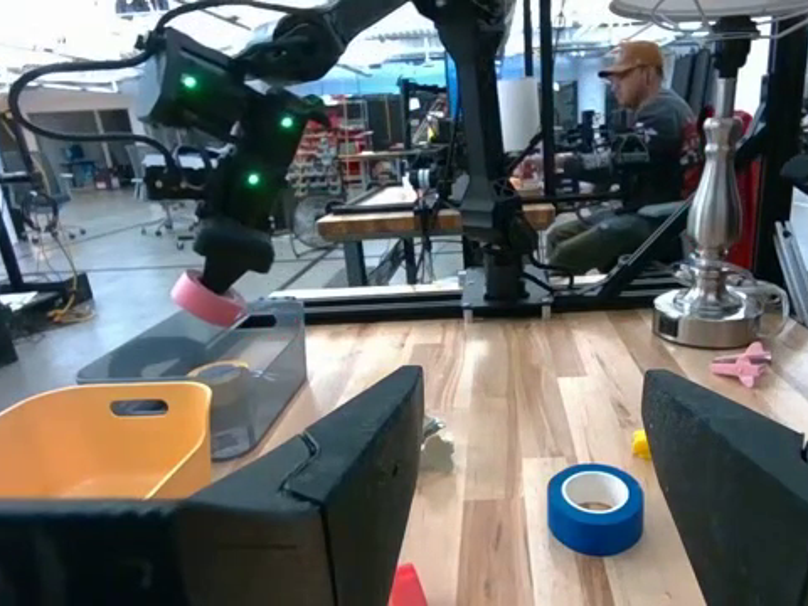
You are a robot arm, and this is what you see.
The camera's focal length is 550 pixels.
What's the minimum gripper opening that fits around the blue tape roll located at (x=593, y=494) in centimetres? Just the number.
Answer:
6.3
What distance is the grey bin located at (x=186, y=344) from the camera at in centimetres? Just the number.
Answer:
61.2
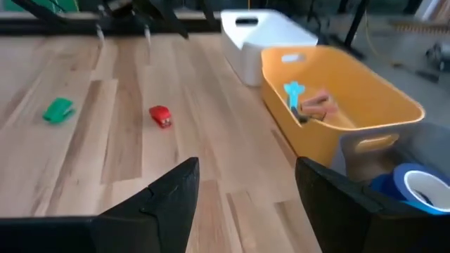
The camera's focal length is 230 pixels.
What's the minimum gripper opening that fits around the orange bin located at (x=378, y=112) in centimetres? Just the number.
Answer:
20.8
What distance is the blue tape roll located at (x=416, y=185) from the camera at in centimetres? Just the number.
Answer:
22.0
